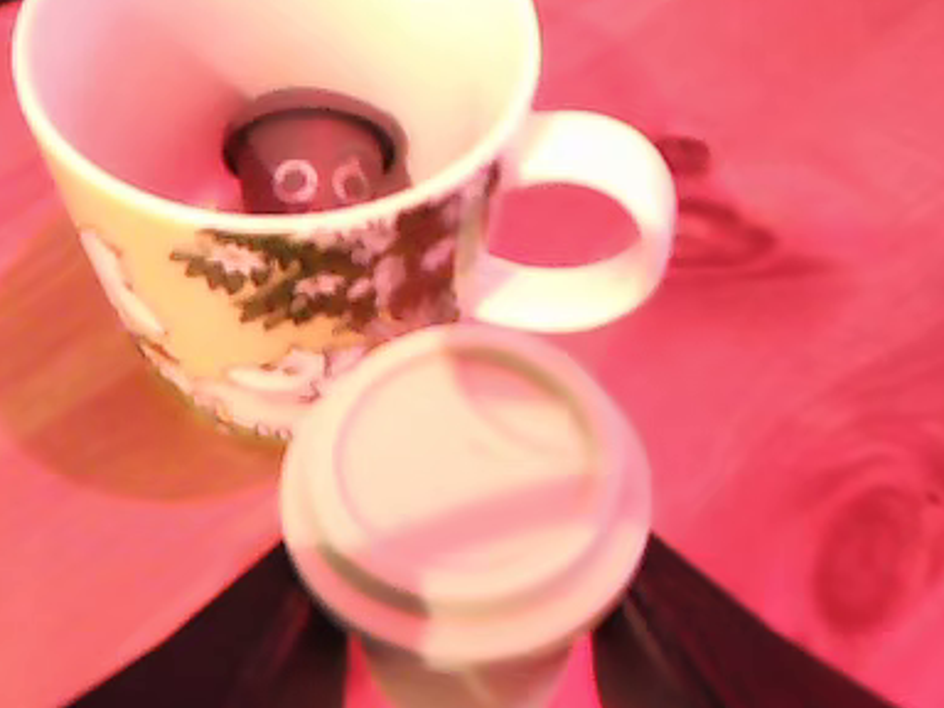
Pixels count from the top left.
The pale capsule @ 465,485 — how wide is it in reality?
Side to side, the width of the pale capsule @ 465,485 is about 0.035 m.

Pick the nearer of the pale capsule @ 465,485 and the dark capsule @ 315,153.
Looking at the pale capsule @ 465,485 and the dark capsule @ 315,153, what sits nearer the lens is the pale capsule.

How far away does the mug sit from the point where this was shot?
The range from the camera to the mug is 0.231 m.

